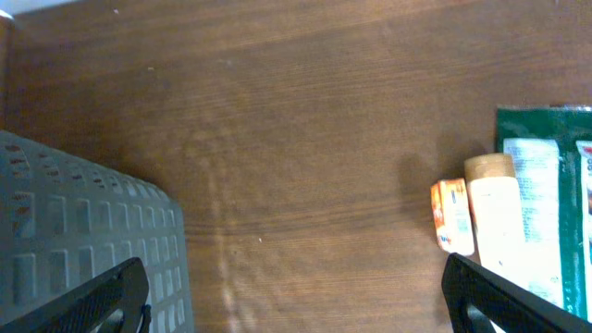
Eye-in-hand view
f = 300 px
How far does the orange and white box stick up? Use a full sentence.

As it sits, the orange and white box is 2.1 inches tall.

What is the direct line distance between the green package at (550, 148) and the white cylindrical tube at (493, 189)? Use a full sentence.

The segment joining the green package at (550, 148) and the white cylindrical tube at (493, 189) has a length of 4.0 inches.

